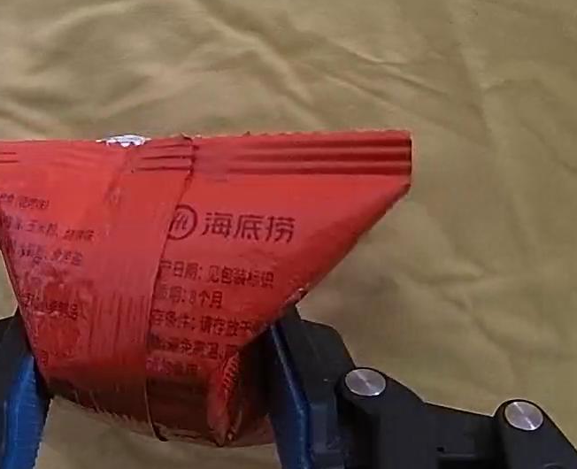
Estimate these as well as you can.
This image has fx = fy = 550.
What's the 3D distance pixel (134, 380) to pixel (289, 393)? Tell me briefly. Best guess: 1.0 in.
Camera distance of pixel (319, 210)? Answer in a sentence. It's 3.2 in away.
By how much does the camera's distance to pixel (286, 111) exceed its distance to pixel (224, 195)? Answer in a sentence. Depth difference is 3.7 in.
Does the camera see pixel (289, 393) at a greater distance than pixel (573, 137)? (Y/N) N
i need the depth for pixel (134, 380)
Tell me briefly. Somewhere near 3.3 in.
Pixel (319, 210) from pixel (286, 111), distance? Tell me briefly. Roughly 4.0 in.
